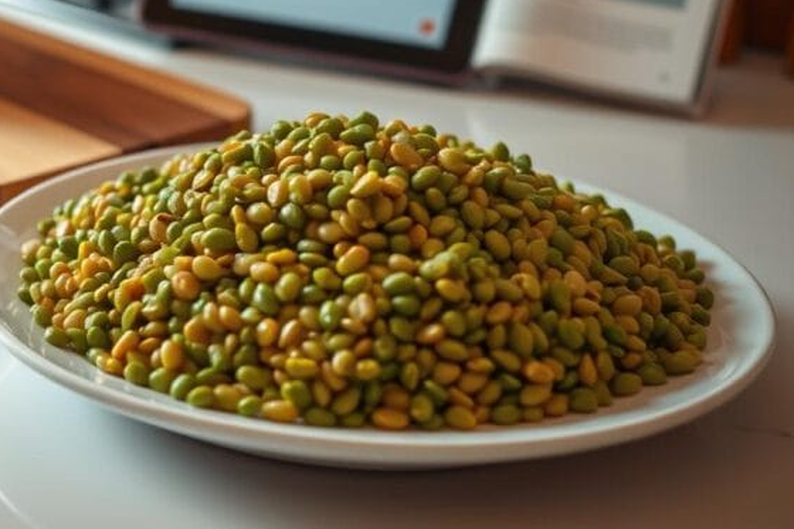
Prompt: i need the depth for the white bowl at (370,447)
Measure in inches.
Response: Roughly 38.2 inches

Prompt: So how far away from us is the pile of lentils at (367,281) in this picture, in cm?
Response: Roughly 99.9 centimetres

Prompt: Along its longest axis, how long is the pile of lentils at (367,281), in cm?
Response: Roughly 27.1 centimetres

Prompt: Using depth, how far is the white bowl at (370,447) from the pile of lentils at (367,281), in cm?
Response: Roughly 6.7 centimetres

